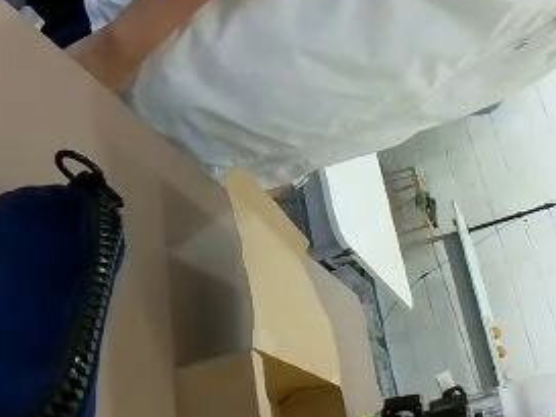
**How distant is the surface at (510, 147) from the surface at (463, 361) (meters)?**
Somewhere around 1.554 meters.

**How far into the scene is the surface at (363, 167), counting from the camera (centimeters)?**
I'd say 176.9 centimeters.

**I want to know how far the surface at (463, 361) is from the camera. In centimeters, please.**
Roughly 409.3 centimeters.

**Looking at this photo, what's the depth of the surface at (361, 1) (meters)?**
Roughly 0.763 meters.

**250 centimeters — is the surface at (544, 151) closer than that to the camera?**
No

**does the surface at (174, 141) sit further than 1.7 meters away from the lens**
No

